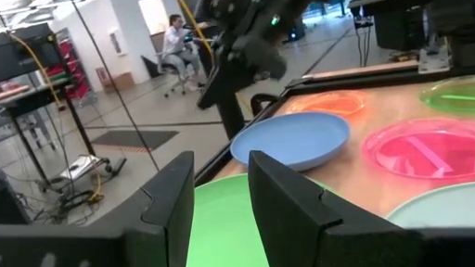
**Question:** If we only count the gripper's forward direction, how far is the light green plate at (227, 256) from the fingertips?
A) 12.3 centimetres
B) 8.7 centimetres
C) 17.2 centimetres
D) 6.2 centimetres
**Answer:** C)

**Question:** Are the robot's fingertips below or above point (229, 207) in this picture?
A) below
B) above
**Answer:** B)

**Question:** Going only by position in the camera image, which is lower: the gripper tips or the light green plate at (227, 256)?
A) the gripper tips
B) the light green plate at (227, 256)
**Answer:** B)

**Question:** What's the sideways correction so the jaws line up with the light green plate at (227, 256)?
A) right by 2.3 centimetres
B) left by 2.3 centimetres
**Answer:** A)

